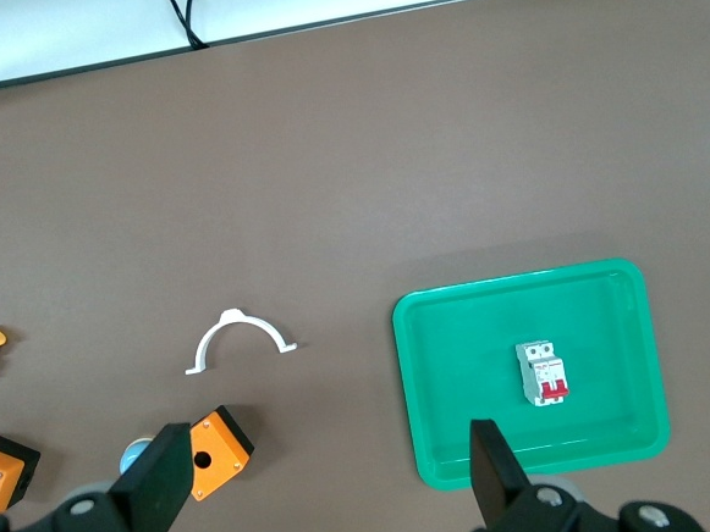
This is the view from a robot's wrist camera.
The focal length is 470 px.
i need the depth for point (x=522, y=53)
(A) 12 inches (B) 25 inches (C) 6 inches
B
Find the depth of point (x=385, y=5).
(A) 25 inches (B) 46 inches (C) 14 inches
A
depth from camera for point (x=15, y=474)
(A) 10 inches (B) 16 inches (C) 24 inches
C
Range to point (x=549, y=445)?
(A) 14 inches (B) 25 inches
B
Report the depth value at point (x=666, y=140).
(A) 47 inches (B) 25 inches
B
